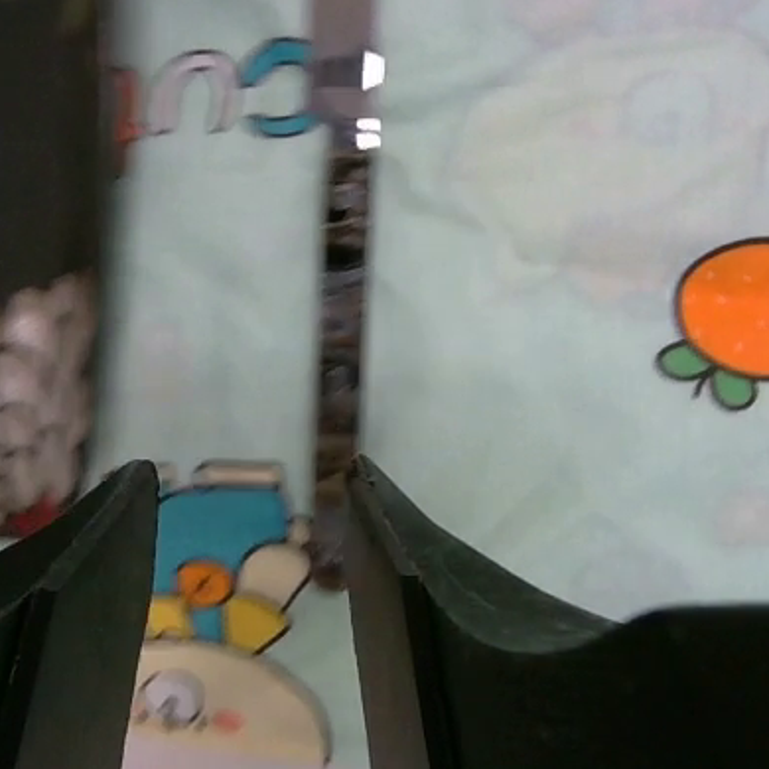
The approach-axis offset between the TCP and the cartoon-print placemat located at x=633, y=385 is 36 millimeters.
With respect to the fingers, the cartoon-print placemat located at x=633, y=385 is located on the right.
